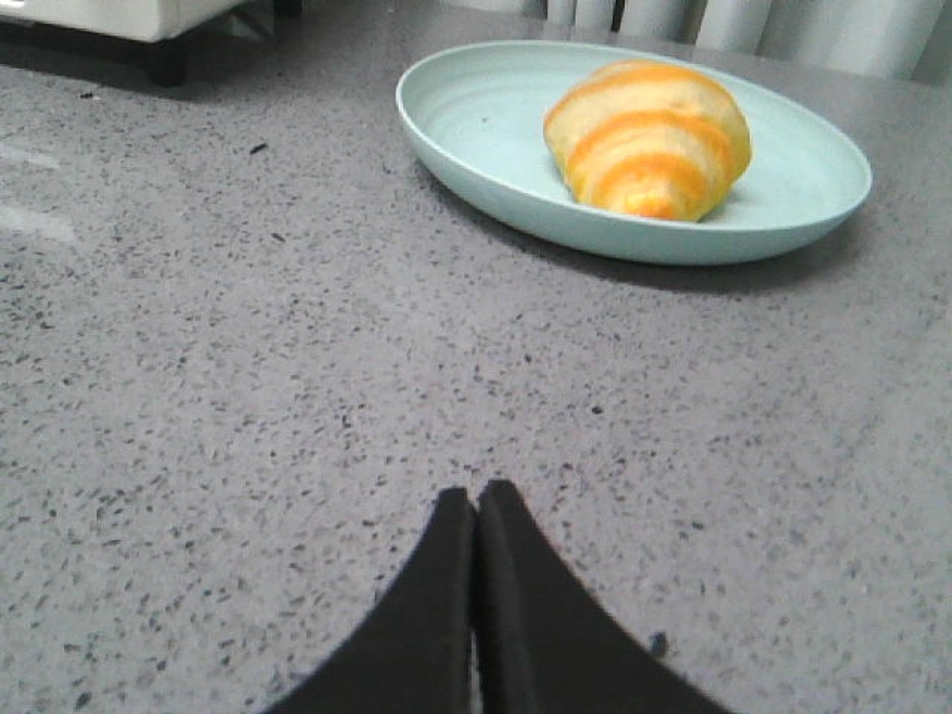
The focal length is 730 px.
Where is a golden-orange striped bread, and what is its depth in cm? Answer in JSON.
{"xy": [649, 140], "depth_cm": 27.1}
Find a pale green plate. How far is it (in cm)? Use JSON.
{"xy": [476, 128], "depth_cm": 35.3}
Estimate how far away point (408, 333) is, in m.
0.223
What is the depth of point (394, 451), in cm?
18.4
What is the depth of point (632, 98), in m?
0.285
